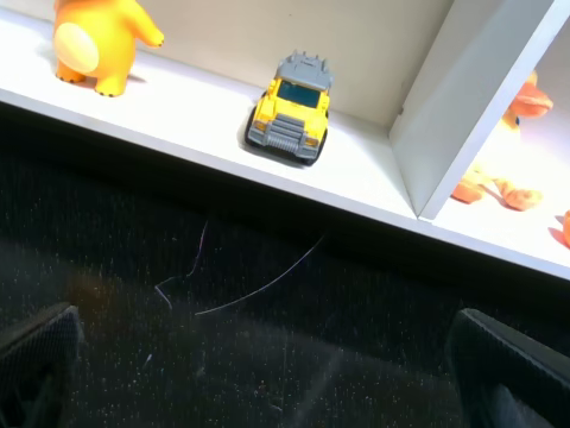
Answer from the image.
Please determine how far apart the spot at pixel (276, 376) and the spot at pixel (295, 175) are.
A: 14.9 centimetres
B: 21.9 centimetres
A

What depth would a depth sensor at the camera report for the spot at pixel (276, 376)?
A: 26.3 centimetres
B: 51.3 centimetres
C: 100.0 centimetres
A

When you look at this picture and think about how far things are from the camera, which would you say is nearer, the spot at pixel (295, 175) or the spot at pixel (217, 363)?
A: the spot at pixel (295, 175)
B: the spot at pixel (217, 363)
B

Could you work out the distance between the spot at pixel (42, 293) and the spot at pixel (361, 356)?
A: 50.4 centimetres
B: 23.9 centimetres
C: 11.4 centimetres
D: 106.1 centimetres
B

